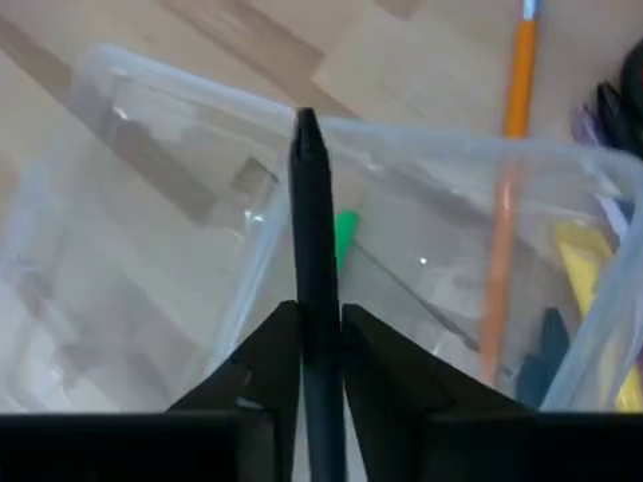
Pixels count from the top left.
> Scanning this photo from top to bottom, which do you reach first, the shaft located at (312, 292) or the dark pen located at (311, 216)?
the dark pen
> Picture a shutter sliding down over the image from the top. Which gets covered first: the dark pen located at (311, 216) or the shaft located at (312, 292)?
the dark pen
